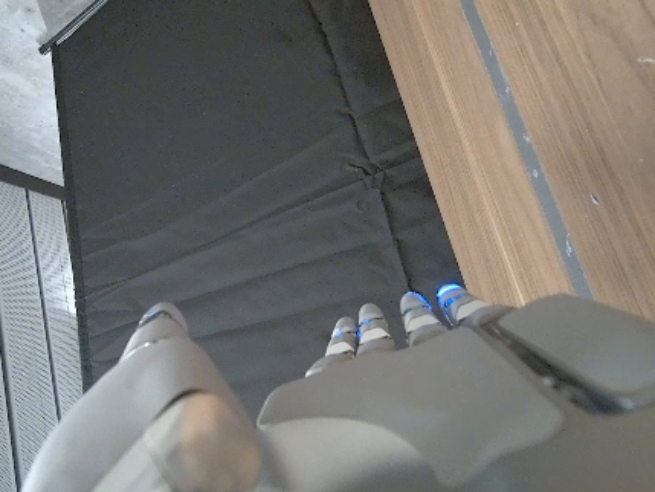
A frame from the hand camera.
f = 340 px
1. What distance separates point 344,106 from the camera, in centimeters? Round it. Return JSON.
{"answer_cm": 66}
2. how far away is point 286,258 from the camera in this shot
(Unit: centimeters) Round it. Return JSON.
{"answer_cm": 66}
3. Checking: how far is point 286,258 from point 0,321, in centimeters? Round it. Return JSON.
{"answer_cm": 128}
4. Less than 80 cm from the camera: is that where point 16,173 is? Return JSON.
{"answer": false}
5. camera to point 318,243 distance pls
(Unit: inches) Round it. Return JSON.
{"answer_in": 26}
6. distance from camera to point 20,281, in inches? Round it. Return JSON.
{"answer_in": 49}
